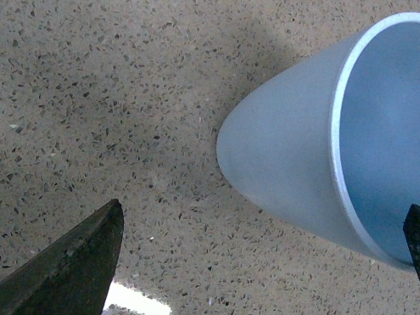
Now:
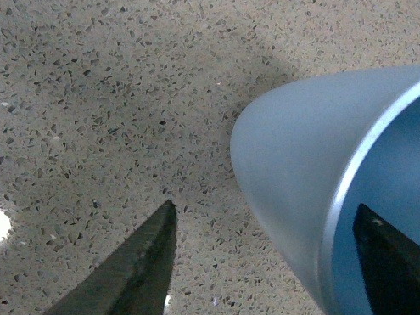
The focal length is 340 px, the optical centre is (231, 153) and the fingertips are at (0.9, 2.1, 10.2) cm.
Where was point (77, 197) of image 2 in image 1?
[80, 208]
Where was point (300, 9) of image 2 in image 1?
[281, 28]
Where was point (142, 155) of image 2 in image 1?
[138, 168]
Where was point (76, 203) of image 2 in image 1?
[80, 214]
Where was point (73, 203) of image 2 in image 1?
[76, 214]
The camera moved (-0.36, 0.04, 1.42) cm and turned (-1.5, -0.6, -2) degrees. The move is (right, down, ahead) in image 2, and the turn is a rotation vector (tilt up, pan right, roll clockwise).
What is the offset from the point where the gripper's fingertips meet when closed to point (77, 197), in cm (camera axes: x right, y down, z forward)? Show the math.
Match in image 1: (80, 208)
Lens distortion: small
With the camera's turn undone = (80, 208) rotated by (1.5, 0.6, 2) degrees = (83, 193)
Parallax in x = 83 − 77 = 6 px, too small to triangulate
Depth ≈ 13.7 cm
Right of the camera = (x − centre x) × depth ÷ focal length = (77 − 231) × 13.7 ÷ 340 = -6.2 cm
Down from the camera = (y − centre y) × depth ÷ focal length = (197 − 153) × 13.7 ÷ 340 = 1.8 cm
From the fingertips = (right, down, depth) − fingertips = (-6.2, 1.8, 13.7) − (0.9, 2.1, 10.2) = (-7.1, -0.3, 3.5) cm
Would the fingertips close on that exact spot? no
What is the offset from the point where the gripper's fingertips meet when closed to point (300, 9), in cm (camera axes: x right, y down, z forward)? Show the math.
Match in image 1: (281, 28)
Lens distortion: small, but the point shifts too little to triangulate reliably
Depth ≈ 19.1 cm
Right of the camera = (x − centre x) × depth ÷ focal length = (300 − 231) × 19.1 ÷ 340 = 3.9 cm
Down from the camera = (y − centre y) × depth ÷ focal length = (9 − 153) × 19.1 ÷ 340 = -8.1 cm
From the fingertips = (right, down, depth) − fingertips = (3.9, -8.1, 19.1) − (0.9, 2.1, 10.2) = (3.0, -10.2, 8.9) cm
Would the fingertips close on that exact spot? no
